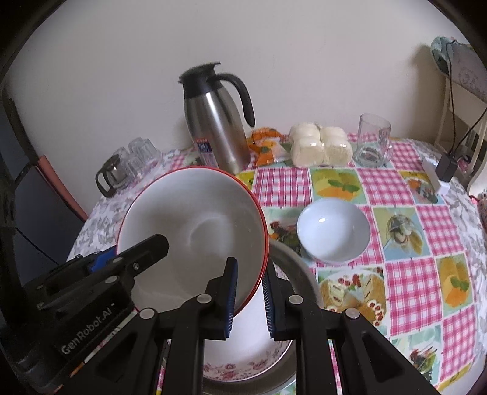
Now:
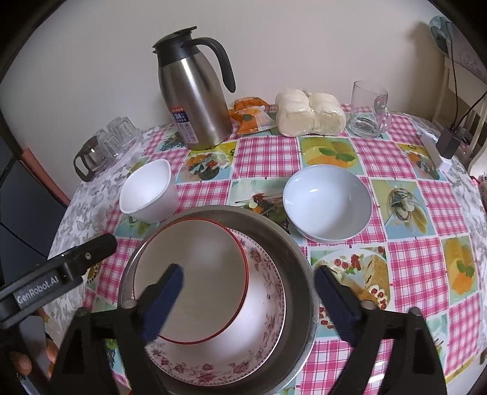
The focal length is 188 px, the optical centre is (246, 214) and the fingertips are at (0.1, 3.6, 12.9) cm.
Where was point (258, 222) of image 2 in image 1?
[276, 247]
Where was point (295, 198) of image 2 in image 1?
[306, 227]
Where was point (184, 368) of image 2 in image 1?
[209, 368]
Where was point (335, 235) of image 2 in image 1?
[339, 257]
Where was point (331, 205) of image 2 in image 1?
[337, 233]
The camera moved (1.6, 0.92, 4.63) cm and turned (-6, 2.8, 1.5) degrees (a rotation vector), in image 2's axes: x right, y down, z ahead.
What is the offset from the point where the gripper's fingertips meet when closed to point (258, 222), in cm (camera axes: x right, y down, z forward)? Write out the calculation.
Match in image 1: (276, 247)
Lens distortion: small
With the camera's turn undone = (276, 247) rotated by (6, -2.8, -1.5) degrees = (267, 226)
Disparity in x = 267 − 258 = 9 px, too small to triangulate
Depth ≈ 19.9 cm
Right of the camera = (x − centre x) × depth / focal length = (258 − 246) × 19.9 / 188 = 1.3 cm
Down from the camera = (y − centre y) × depth / focal length = (222 − 214) × 19.9 / 188 = 0.8 cm
Offset = (right, down, depth) − fingertips = (1.3, 0.8, 19.9) − (0.1, 3.6, 12.9) = (1.2, -2.8, 7.0) cm
Between the fingers? no
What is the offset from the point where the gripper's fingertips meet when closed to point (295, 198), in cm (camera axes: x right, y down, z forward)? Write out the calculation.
Match in image 1: (306, 227)
Lens distortion: small
With the camera's turn undone = (306, 227) rotated by (6, -2.8, -1.5) degrees = (296, 206)
Disparity in y = 206 − 198 = 8 px, too small to triangulate
Depth ≈ 23.8 cm
Right of the camera ≈ 6.4 cm
Down from the camera ≈ -2.0 cm
Offset = (right, down, depth) − fingertips = (6.4, -2.0, 23.8) − (0.1, 3.6, 12.9) = (6.3, -5.6, 10.9) cm
Between the fingers? no
